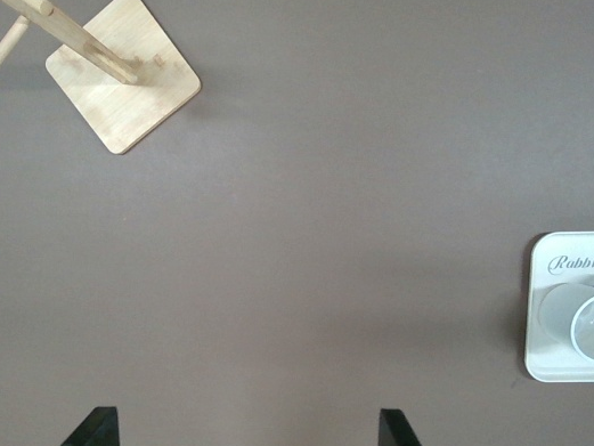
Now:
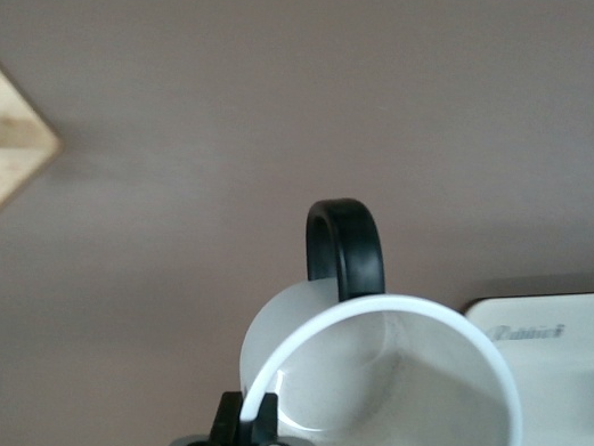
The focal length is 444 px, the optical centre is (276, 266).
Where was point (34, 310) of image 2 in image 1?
[165, 231]
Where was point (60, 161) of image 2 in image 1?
[200, 101]
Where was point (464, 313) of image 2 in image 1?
[532, 244]
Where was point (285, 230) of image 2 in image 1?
[390, 169]
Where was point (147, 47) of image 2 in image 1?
[284, 7]
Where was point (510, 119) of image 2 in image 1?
[581, 84]
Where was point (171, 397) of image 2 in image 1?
[280, 310]
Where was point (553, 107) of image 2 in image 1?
out of view
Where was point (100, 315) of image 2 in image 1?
[224, 236]
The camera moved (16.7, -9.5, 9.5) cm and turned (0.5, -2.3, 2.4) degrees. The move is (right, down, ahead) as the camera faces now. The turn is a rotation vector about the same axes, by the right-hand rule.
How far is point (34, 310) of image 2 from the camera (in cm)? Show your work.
Match in image 1: (165, 231)
Lens distortion: small
Corrected for the turn = (165, 231) rotated by (-0.5, 2.3, -2.4) degrees = (183, 239)
Parallax in x = 183 - 34 = 149 px
Pixels from centre = 183 - 276 = -93 px
Depth = (focal length * move right - pixels from centre * move ahead) / parallax = (444 * 16.7 - (-93) * 9.5) / 149 = (7414.8 - (-883.5)) / 149 = 8298.3 / 149 = 55.7 cm
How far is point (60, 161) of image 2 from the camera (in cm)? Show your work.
Match in image 1: (200, 101)
Lens distortion: small
Corrected for the turn = (200, 101) rotated by (-0.5, 2.3, -2.4) degrees = (212, 109)
Parallax in x = 212 - 60 = 152 px
Pixels from centre = 212 - 276 = -64 px
Depth = (focal length * move right - pixels from centre * move ahead) / parallax = (444 * 16.7 - (-64) * 9.5) / 152 = (7414.8 - (-608)) / 152 = 8022.8 / 152 = 52.8 cm
